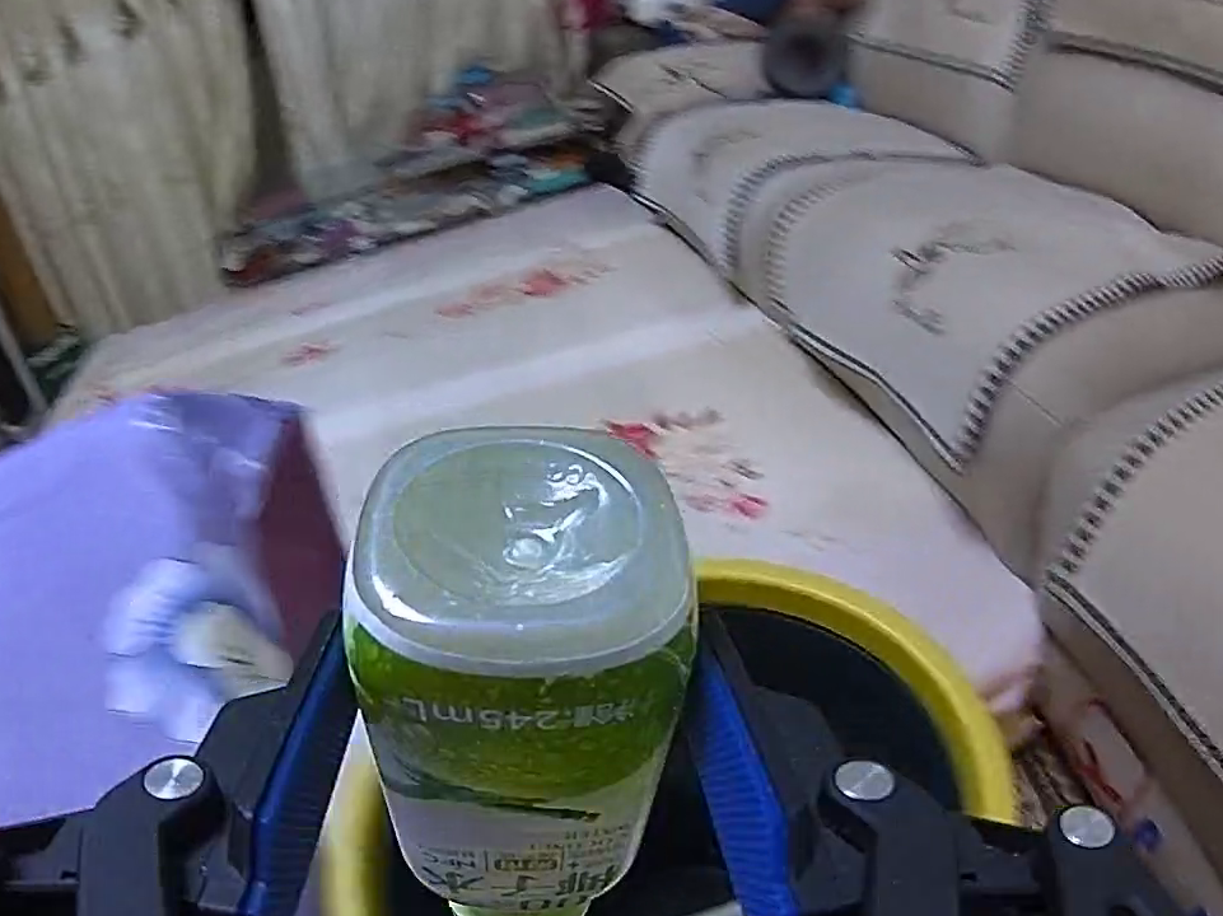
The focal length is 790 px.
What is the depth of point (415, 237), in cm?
230.5
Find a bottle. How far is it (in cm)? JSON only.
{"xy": [519, 571], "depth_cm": 10.2}
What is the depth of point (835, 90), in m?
1.701
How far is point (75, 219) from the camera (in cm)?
241.1
